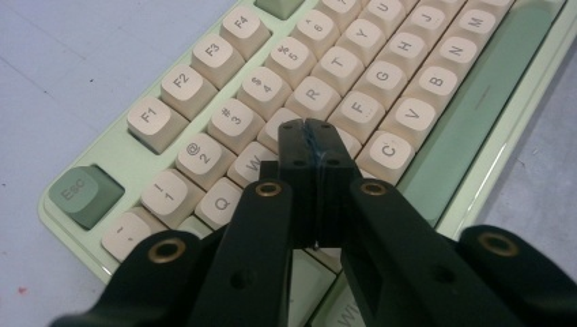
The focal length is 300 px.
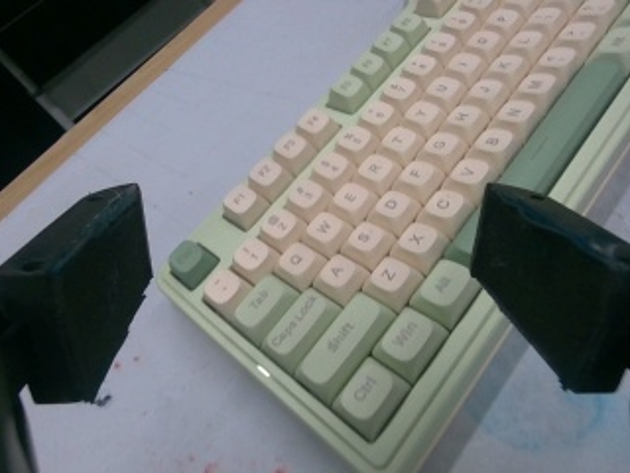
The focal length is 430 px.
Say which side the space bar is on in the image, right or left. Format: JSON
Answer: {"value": "right"}
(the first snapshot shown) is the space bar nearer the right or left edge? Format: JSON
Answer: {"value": "right"}
